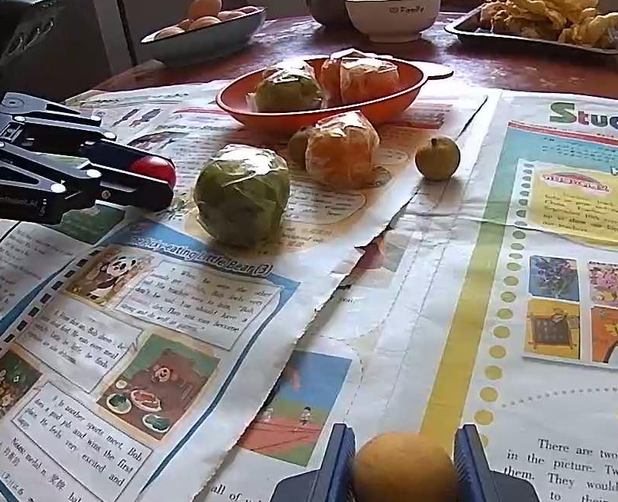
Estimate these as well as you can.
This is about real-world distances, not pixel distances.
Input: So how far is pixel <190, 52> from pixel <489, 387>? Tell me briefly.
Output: Roughly 59.4cm.
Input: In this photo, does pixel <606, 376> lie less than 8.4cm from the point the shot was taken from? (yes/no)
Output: No.
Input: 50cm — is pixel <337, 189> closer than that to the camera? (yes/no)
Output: Yes.
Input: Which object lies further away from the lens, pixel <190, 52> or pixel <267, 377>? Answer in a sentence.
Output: Pixel <190, 52> lies farther out.
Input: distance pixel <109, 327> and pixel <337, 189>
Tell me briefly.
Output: Estimated: 13.0cm.
